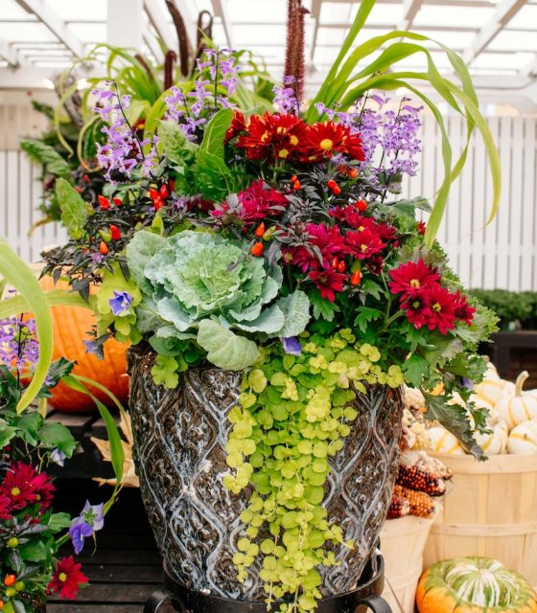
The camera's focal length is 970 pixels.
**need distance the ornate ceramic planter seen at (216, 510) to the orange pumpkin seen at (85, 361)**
approx. 0.69 meters

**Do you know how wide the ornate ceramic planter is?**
approx. 0.33 meters

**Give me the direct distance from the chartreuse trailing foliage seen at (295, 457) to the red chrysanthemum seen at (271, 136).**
approx. 0.41 meters

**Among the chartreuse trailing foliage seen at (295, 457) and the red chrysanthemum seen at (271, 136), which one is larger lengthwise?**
the chartreuse trailing foliage

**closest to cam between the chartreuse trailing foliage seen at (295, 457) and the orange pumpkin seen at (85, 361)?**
the chartreuse trailing foliage

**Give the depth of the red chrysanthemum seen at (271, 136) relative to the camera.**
approx. 1.24 meters

